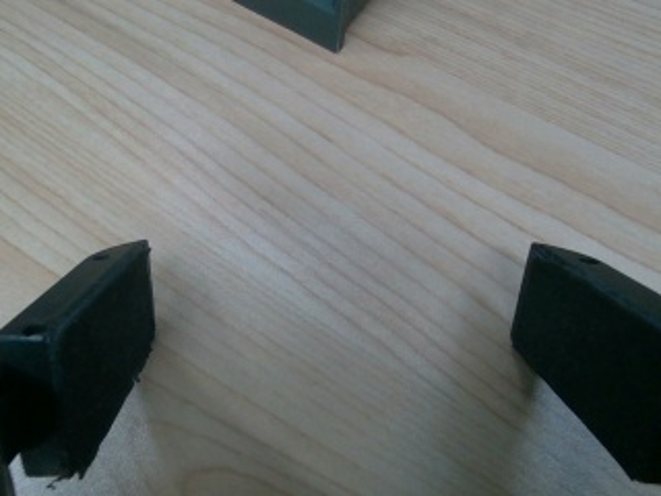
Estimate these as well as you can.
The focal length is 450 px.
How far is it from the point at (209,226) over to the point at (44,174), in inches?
2.0 in

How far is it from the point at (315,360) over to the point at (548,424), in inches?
2.0 in

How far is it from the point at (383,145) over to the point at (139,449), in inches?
3.8 in

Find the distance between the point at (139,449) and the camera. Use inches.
3.5 in

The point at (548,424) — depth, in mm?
98 mm

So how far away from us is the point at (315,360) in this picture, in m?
0.100 m

